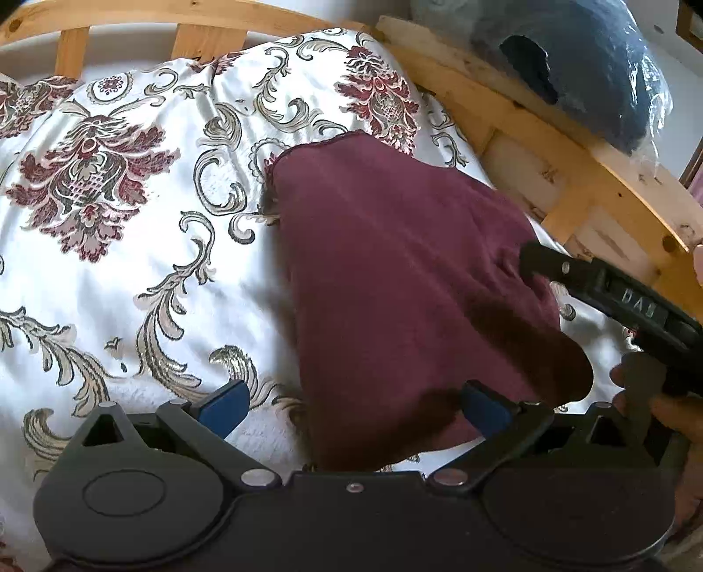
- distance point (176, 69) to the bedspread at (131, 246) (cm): 31.4
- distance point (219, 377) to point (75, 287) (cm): 12.5
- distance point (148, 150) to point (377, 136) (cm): 26.4
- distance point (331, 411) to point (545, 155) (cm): 44.7
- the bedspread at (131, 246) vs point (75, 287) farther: bedspread at (131, 246)
